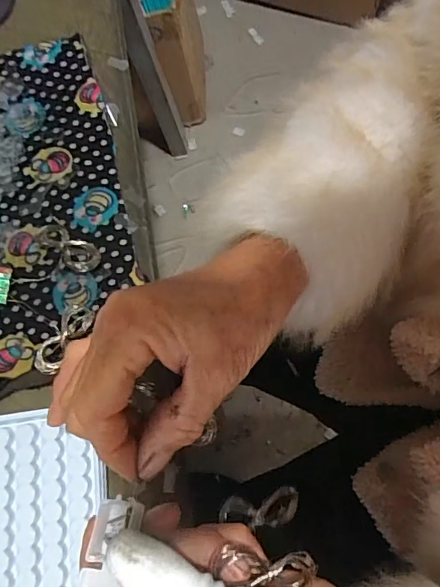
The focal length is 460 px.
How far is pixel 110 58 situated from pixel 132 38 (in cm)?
60.5

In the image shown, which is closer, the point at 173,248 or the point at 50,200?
the point at 50,200

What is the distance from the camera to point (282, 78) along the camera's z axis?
1.244m

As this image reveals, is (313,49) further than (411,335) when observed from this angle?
Yes

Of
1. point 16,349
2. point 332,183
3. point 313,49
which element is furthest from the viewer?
point 313,49

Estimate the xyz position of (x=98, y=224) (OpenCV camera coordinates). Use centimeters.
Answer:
(-8.4, -4.7, 33.7)

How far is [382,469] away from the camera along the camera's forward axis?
1.230ft

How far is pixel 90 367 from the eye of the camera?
0.196m

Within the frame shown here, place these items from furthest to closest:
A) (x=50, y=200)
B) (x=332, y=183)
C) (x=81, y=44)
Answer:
(x=81, y=44), (x=50, y=200), (x=332, y=183)

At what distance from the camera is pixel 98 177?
0.349 meters

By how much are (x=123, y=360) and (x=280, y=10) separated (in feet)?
4.390

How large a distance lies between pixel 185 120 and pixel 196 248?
0.322m

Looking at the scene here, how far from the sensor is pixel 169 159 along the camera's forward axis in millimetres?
1205

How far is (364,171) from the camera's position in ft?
0.782

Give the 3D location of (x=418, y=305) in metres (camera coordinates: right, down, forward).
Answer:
(0.129, 0.008, 0.289)

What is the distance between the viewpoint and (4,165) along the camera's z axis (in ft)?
1.191

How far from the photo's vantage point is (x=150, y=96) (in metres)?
1.053

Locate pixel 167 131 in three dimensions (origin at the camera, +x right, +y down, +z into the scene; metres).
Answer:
(-0.120, -0.386, 1.150)

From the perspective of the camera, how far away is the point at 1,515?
0.275 m

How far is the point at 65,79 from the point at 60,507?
0.314 meters

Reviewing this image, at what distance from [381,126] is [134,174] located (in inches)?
7.09

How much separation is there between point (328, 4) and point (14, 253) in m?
1.211

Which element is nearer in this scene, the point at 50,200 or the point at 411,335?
the point at 411,335
